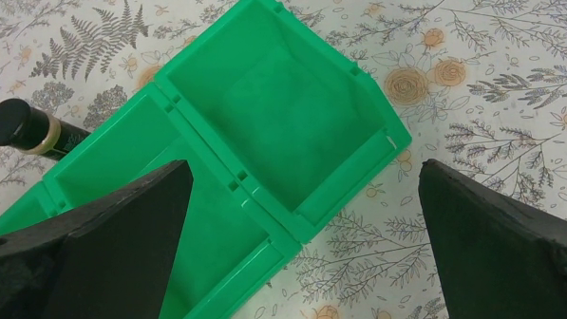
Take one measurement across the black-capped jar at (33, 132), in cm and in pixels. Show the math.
True size ≈ 3.8 cm
Edges: (24, 152), (44, 112)
Size in the image = √((44 - 24)² + (152 - 112)²) = 45 px
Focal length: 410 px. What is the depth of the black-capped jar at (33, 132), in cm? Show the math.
Depth = focal length × true size / size in the image = 410 × 3.8 / 45 = 34.6 cm
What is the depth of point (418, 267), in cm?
32.1
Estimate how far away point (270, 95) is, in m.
0.40
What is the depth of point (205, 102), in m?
0.40
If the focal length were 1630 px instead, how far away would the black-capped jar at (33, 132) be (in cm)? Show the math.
Depth = focal length × true size / size in the image = 1630 × 3.8 / 45 = 137.6 cm
